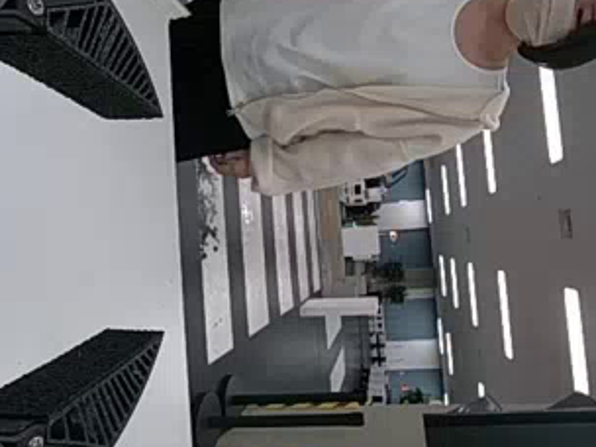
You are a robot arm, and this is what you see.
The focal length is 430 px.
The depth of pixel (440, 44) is 0.87 m.
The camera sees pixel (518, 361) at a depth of 5.56 m.
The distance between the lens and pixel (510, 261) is 5.55 m.
